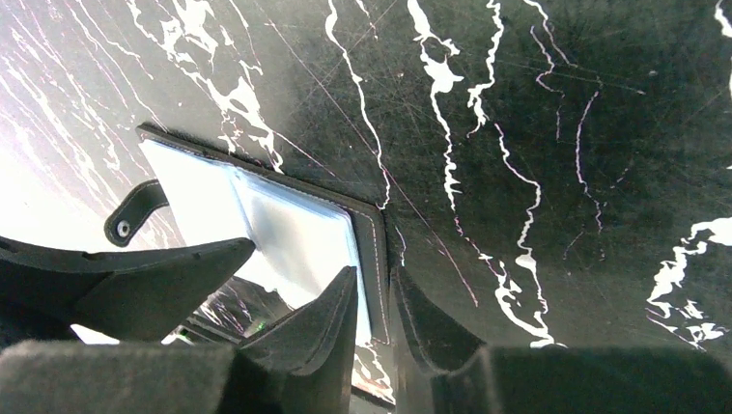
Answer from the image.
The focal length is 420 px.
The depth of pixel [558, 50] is 9 cm.
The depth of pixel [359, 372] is 30 cm.
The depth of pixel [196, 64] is 17 cm.
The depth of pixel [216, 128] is 19 cm.
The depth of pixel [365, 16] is 12 cm.
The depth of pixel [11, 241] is 16 cm.
